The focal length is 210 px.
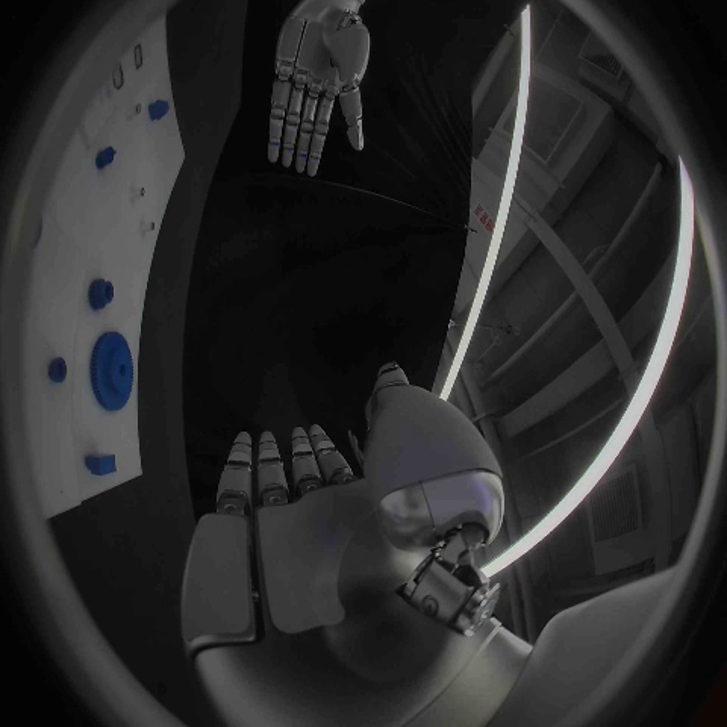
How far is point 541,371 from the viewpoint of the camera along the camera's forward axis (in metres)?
1.77

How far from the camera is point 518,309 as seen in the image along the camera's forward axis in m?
2.08

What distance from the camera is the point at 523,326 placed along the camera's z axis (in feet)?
6.63

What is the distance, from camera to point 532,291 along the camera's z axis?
1926 mm

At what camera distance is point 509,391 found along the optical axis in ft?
6.88
